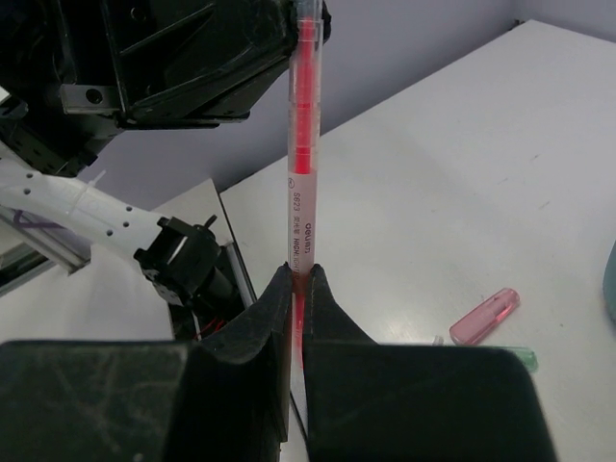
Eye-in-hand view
[request] which of point column 175, row 185 and point column 203, row 324 does the camera see from farther away
[reply] point column 175, row 185
[request] Depth of point column 215, row 136 from the viewer? Round it.
[reply] 27 in
[request] Tell me the distance from the viewpoint to point column 100, row 175. Round it.
[reply] 26 in
[request] Range to point column 108, row 331? Round it.
[reply] 23 in
